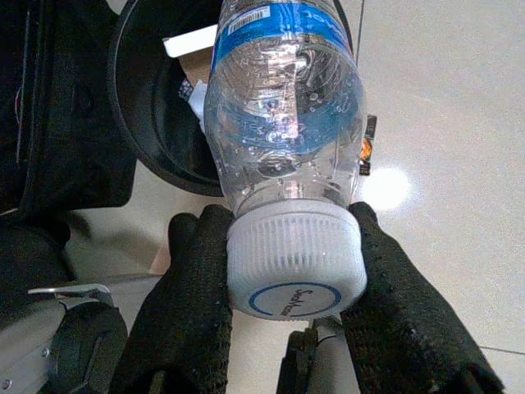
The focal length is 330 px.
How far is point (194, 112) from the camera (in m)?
0.434
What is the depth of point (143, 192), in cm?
58.5
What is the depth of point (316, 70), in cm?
10.0
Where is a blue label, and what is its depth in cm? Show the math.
Pixel: (287, 20)
Edges: (216, 42), (339, 24)
Apparent size = √((339 - 216)² + (42 - 24)²) = 124 px
True size ≈ 4.4 cm
Distance = focal length · true size / apparent size = 330 · 4.4 / 124 = 11.7 cm
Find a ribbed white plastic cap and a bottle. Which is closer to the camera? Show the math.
Ribbed white plastic cap: pixel (296, 267), depth ≈ 6.3 cm
Bottle: pixel (285, 111), depth ≈ 9.5 cm
Depths: 6.3 < 9.5
Closer: ribbed white plastic cap
